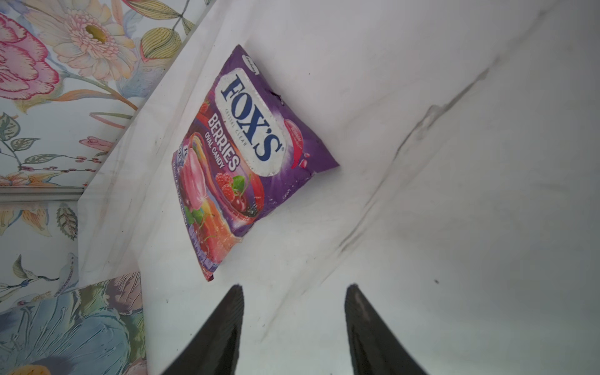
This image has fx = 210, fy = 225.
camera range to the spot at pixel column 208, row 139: 17.3 cm
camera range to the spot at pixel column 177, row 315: 25.0 cm
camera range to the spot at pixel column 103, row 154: 51.2 cm
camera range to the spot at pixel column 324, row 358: 13.5 cm
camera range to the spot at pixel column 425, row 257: 10.7 cm
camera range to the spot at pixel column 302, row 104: 15.9 cm
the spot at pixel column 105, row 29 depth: 28.0 cm
